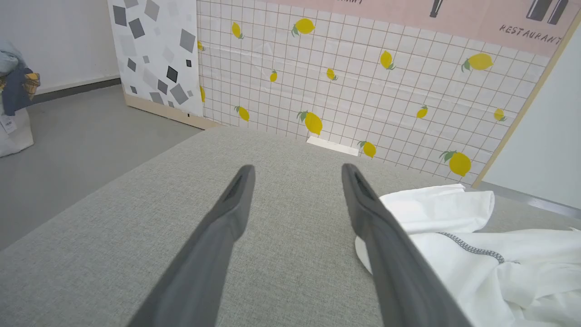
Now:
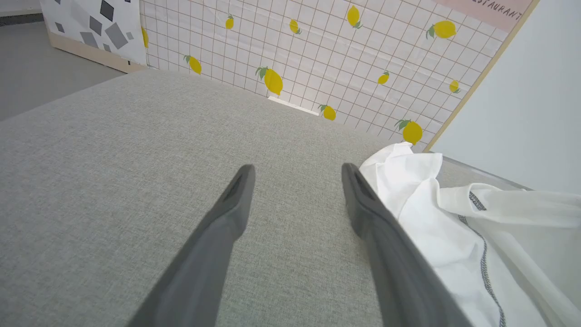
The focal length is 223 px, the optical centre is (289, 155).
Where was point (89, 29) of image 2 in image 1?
[157, 90]
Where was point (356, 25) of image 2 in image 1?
[390, 67]
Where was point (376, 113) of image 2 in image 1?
[418, 146]
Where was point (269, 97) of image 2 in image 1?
[310, 137]
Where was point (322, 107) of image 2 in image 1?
[361, 143]
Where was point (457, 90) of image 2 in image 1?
[503, 117]
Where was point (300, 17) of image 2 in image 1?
[336, 66]
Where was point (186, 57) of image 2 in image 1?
[236, 108]
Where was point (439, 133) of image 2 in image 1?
[490, 163]
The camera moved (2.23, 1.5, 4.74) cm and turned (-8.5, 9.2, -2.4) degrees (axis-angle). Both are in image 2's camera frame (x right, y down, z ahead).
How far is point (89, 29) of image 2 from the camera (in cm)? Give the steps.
Same point in image 1: (157, 90)
Lens distortion: too large to triangulate
Depth by eye ≈ 92.1 cm
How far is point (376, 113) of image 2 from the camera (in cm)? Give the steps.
Same point in image 1: (418, 146)
Lens distortion: small
Corrected for the turn = (418, 146) rotated by (8.5, -9.2, 2.4) degrees = (376, 119)
Parallax in y = 119 − 113 = 6 px, too small to triangulate
Depth by eye ≈ 86.5 cm
